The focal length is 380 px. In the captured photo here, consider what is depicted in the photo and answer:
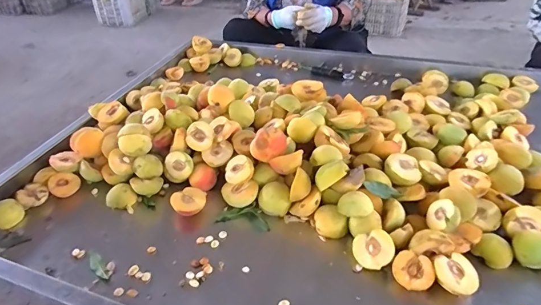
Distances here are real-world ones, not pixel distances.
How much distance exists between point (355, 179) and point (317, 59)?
69.1 centimetres

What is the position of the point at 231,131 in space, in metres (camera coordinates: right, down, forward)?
(-0.086, -0.046, 0.801)

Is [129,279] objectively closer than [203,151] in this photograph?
Yes

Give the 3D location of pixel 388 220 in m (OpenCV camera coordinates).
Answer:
(0.198, 0.115, 0.677)

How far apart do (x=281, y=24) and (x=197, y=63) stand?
39.3cm

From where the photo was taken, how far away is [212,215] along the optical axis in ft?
2.420

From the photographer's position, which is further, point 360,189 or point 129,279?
point 360,189

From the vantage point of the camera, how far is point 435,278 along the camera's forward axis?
0.603 metres

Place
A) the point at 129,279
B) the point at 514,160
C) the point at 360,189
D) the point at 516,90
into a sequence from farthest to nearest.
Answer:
the point at 516,90 → the point at 514,160 → the point at 360,189 → the point at 129,279

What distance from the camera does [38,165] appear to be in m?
0.769

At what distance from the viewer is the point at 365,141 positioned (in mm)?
823

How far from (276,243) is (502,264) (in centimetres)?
36.0

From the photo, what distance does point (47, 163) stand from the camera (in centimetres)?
77.6

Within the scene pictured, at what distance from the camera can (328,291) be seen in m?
0.607

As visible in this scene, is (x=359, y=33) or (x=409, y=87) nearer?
(x=409, y=87)

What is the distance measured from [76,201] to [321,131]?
20.67 inches

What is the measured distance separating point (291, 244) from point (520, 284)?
1.152ft

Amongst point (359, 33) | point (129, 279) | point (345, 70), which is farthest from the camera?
point (359, 33)

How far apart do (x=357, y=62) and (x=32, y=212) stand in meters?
1.025

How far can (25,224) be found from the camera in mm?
710

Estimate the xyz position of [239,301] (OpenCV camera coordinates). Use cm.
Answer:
(-4.9, 22.5, 58.6)

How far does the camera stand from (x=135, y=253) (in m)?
0.647

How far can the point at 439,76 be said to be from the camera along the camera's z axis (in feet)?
3.782
